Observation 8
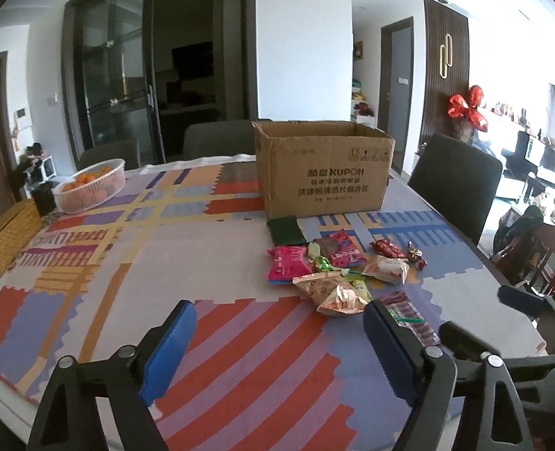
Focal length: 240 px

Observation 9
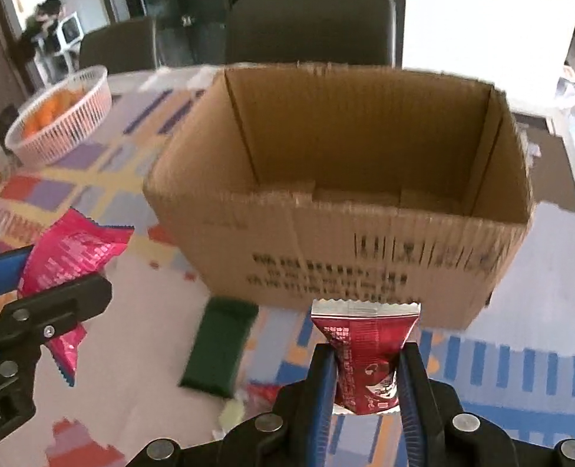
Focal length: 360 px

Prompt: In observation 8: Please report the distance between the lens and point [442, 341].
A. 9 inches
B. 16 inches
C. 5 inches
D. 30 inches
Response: C

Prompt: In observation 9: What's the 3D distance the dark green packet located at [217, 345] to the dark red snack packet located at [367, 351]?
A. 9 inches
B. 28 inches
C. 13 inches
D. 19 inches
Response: A

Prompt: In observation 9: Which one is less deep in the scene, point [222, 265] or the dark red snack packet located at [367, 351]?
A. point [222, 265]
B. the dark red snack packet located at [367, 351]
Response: B

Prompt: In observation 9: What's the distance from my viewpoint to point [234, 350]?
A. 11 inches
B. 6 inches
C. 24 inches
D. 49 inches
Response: A

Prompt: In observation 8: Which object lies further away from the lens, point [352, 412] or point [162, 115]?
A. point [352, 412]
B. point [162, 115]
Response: B

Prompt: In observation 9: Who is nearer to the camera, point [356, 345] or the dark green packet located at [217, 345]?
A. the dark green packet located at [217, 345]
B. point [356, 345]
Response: B

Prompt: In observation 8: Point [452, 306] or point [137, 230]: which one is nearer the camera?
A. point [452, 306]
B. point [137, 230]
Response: A

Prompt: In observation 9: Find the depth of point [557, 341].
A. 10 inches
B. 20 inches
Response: A

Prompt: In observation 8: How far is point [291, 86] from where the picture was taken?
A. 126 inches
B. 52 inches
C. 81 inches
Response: B

